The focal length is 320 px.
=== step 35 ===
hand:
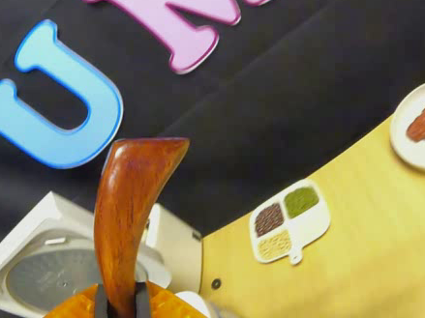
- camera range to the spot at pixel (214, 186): 71.0 cm.
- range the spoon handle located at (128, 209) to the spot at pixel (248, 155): 58.3 cm.
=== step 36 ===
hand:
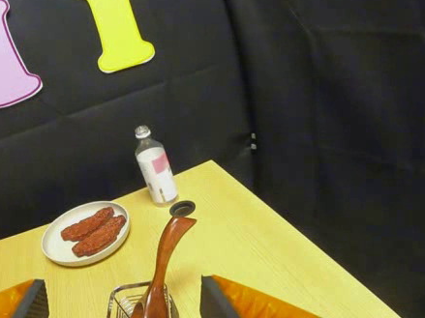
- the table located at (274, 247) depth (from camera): 46.7 cm.
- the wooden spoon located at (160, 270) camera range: 34.2 cm.
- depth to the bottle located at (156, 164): 58.6 cm.
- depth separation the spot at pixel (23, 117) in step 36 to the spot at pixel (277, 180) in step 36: 36.1 cm.
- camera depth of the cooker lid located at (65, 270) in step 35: 32.6 cm.
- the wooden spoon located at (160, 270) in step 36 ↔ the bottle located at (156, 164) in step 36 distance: 28.5 cm.
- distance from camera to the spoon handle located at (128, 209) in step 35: 10.2 cm.
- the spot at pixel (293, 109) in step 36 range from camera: 84.5 cm.
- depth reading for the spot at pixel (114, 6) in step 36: 67.5 cm.
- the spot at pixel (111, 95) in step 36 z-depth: 73.7 cm.
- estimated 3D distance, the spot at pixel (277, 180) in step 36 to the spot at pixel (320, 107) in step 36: 32.6 cm.
